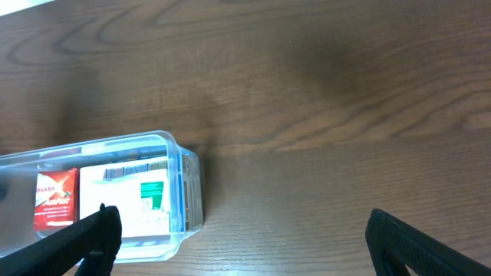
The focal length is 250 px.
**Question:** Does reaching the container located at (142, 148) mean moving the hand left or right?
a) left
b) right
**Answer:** a

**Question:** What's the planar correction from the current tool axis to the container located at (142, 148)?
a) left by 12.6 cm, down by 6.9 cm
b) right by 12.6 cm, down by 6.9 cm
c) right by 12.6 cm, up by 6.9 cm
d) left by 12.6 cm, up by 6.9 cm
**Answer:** a

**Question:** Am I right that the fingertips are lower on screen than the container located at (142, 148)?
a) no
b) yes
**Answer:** b

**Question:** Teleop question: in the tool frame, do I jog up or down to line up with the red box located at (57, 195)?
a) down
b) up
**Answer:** a

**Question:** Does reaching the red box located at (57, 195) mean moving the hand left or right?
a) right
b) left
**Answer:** b

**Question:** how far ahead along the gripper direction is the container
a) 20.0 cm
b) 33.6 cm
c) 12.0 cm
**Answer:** a

